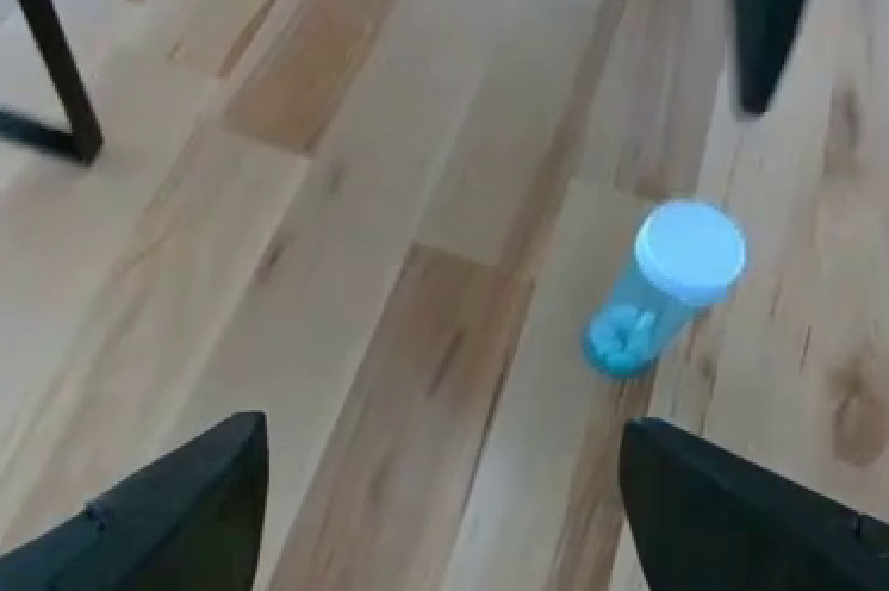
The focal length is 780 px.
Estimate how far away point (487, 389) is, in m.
0.234
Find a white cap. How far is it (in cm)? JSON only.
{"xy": [687, 249], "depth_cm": 19.0}
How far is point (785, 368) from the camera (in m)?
0.244
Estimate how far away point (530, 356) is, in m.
0.240
